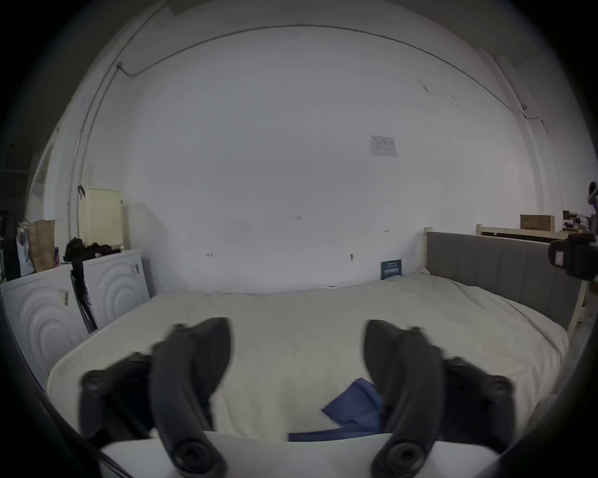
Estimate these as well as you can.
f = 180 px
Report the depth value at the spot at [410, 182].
1131 millimeters
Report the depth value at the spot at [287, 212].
1136 millimeters
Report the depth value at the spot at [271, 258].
1153 millimeters
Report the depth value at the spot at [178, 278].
1156 millimeters
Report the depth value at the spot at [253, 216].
1132 millimeters
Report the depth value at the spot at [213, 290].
1162 millimeters
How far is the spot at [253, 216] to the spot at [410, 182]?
1175 millimeters
